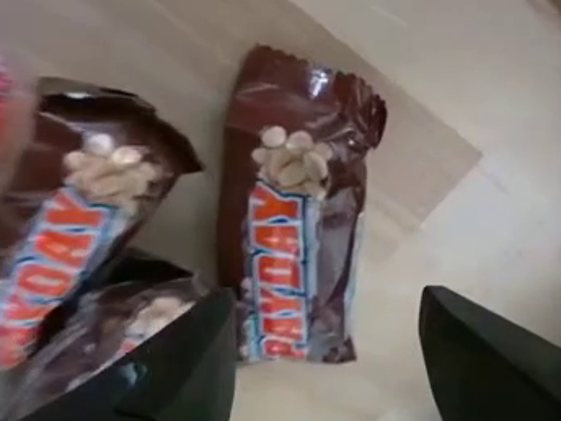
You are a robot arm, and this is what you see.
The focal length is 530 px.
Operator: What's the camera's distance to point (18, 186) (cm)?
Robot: 11.2 centimetres
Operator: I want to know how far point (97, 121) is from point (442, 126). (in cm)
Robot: 8.4 centimetres
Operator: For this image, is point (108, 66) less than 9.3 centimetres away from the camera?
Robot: no
